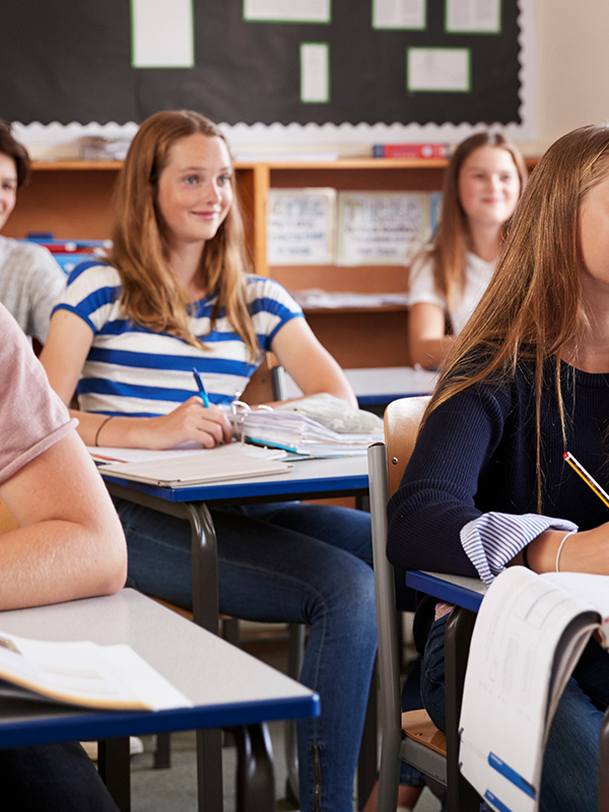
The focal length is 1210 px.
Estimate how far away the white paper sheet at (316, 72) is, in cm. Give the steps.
Endpoints: (315, 42), (315, 103)
Real span ~ 23.8 cm
Span in pixels = 103 - 42 = 61 px
Depth = focal length * real span / span in pixels = 1210 * 23.8 / 61 = 472.1 cm
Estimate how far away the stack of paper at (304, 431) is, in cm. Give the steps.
Endpoints: (244, 420), (367, 450)
Real span ~ 24.6 cm
Span in pixels = sqrt((367 - 244)**2 + (450 - 420)**2) = 127 px
Depth = focal length * real span / span in pixels = 1210 * 24.6 / 127 = 234.4 cm
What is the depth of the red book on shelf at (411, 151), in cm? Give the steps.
Endpoints: (372, 150), (449, 151)
Real span ~ 30.5 cm
Span in pixels = sqrt((449 - 372)**2 + (151 - 150)**2) = 77 px
Depth = focal length * real span / span in pixels = 1210 * 30.5 / 77 = 479.3 cm
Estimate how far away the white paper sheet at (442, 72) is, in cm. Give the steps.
Endpoints: (407, 69), (470, 69)
Real span ~ 25.8 cm
Span in pixels = 470 - 407 = 63 px
Depth = focal length * real span / span in pixels = 1210 * 25.8 / 63 = 495.5 cm
